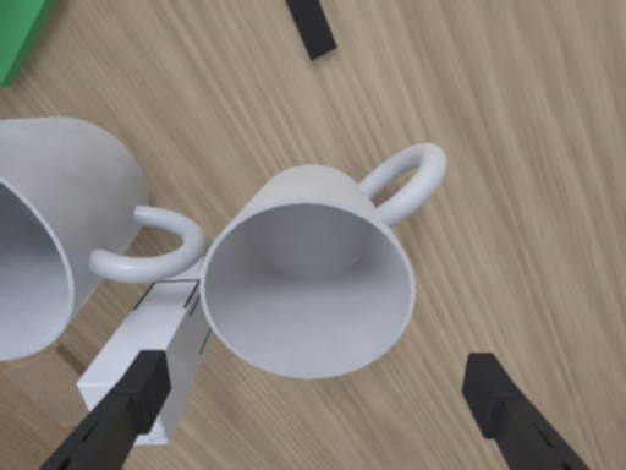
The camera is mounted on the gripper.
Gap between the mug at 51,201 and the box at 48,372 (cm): 8.1
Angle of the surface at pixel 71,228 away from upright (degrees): 4
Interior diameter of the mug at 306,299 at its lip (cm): 8.2
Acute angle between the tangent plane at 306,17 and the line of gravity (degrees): 90
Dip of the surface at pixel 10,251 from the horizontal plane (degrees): 84
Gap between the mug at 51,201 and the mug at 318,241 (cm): 0.9
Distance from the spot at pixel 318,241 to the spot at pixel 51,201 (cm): 12.7
